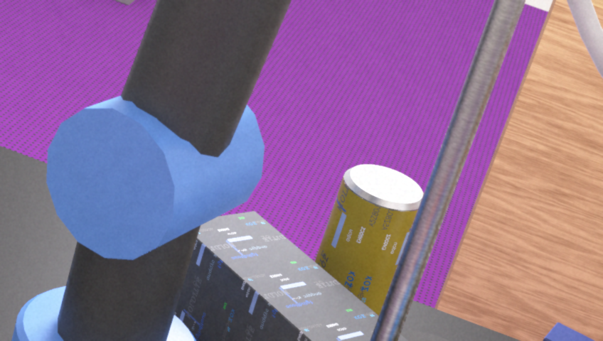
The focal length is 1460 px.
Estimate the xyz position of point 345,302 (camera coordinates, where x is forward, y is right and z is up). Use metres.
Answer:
(1.038, 0.032, -0.094)

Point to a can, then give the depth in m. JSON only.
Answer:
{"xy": [369, 231], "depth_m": 1.099}

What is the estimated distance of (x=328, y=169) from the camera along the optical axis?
362.0 centimetres

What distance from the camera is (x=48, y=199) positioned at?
47.20 inches

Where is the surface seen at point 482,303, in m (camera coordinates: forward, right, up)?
(2.913, 0.362, -0.267)

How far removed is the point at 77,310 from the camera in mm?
947

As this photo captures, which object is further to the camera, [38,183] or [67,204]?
[38,183]

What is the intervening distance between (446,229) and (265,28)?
2.687 m

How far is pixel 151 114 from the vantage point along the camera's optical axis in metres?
0.878

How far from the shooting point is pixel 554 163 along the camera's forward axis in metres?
2.771

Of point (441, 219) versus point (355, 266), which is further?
point (355, 266)

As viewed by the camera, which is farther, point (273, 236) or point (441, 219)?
point (273, 236)

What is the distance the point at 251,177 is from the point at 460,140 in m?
0.179

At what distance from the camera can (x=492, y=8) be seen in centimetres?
79.0

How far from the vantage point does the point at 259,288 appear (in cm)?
102.0

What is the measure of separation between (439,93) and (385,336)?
3.480 metres

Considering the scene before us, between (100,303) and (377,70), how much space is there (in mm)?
3446

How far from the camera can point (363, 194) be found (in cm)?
109.4
